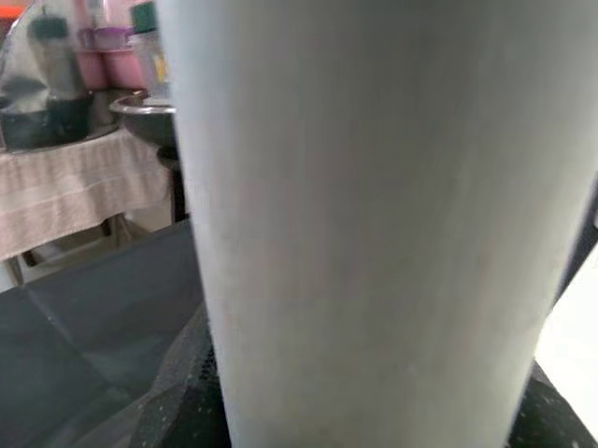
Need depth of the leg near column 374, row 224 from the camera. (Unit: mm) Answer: About 45 millimetres.
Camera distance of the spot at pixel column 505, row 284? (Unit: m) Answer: About 0.049 metres.
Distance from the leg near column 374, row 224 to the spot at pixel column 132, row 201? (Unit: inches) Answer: About 38.2 inches.
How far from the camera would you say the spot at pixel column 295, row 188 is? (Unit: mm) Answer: About 44 millimetres.
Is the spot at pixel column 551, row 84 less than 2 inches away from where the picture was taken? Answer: Yes.
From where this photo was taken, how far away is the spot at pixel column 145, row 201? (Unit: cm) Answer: About 94.2 centimetres.
